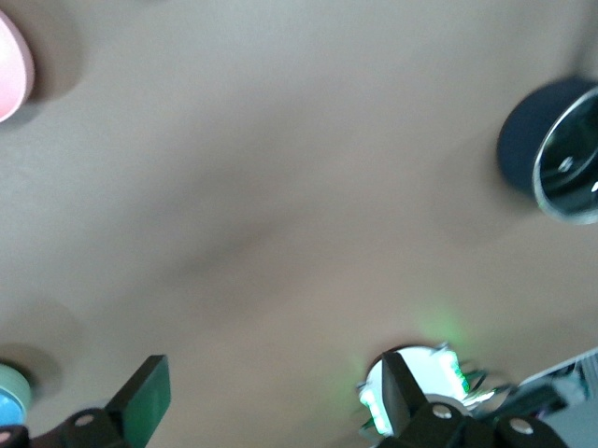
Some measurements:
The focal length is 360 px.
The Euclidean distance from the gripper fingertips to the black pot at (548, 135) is 392 mm.
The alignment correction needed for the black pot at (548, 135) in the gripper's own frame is 282 mm right and 130 mm up.
